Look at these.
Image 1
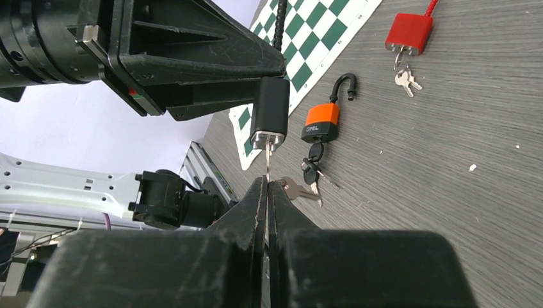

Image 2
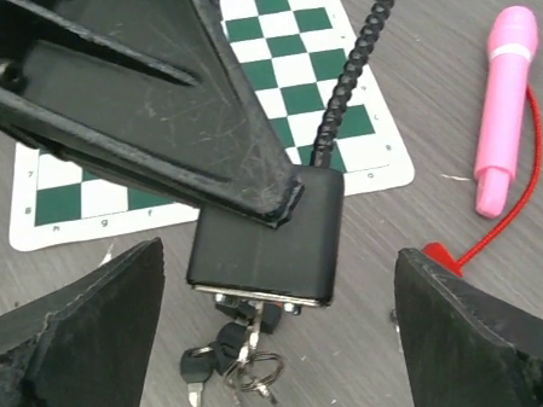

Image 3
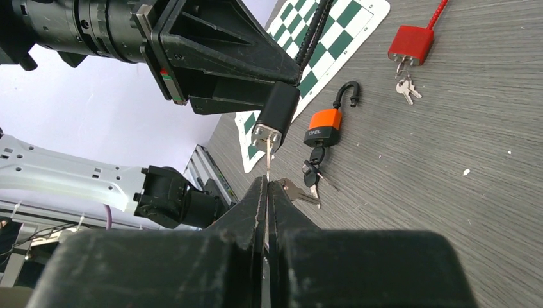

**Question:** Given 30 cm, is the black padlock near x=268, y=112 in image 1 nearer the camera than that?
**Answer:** Yep.

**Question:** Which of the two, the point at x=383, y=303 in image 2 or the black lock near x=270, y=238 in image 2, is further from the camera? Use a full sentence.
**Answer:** Of the two, the point at x=383, y=303 in image 2 and the black lock near x=270, y=238 in image 2, the farther is the point at x=383, y=303 in image 2.

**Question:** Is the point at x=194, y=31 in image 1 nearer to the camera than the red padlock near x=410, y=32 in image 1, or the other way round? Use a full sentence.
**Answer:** Of the red padlock near x=410, y=32 in image 1 and the point at x=194, y=31 in image 1, the lower depth value goes to the point at x=194, y=31 in image 1.

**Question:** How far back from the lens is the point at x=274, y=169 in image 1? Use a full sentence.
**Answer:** From the look of it, the point at x=274, y=169 in image 1 is 41.5 cm from the camera.

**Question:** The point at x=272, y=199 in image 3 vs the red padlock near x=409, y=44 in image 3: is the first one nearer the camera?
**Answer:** Yep.

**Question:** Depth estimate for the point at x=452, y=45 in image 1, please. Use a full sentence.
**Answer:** Looking through the camera, the point at x=452, y=45 in image 1 is about 24.1 cm away.

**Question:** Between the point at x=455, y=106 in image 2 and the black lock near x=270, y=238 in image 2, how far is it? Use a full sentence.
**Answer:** A string stretched from the black lock near x=270, y=238 in image 2 to the point at x=455, y=106 in image 2 would measure 42.0 cm.

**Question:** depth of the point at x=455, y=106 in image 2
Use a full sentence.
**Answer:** The camera sees the point at x=455, y=106 in image 2 at a depth of 48.6 cm.

